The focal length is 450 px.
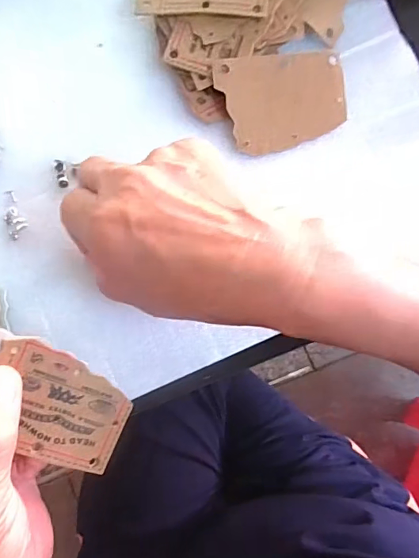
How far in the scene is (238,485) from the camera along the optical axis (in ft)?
1.379

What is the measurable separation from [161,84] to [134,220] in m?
0.142

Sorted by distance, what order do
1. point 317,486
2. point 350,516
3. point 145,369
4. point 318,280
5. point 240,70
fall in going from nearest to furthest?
point 318,280, point 145,369, point 240,70, point 350,516, point 317,486

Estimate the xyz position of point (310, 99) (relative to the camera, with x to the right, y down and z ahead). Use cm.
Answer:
(6.0, -10.8, 29.5)

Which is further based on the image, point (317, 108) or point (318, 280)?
point (317, 108)

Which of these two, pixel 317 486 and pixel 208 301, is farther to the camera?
pixel 317 486

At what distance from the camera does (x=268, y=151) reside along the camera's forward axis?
292mm

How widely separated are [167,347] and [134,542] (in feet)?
0.698

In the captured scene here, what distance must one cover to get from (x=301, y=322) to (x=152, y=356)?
0.346 feet

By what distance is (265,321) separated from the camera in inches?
7.73

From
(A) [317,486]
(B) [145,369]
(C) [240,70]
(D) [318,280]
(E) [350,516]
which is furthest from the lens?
(A) [317,486]

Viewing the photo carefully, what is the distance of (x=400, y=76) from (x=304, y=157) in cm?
8.0

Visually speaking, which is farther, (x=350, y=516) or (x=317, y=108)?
(x=350, y=516)

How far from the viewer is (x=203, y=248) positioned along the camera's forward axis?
19.4 cm

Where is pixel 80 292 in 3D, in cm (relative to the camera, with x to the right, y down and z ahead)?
(-8.0, 0.9, 27.3)

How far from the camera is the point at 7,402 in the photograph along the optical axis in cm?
18.4

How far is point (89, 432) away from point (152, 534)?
7.94 inches

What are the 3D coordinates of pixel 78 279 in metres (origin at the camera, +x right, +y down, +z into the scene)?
(-0.082, 0.001, 0.274)

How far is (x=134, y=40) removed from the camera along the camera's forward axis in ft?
1.010

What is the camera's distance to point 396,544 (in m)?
0.333

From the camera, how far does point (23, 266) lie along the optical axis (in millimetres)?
275

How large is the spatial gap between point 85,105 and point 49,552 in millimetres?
268

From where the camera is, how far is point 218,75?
0.942 ft
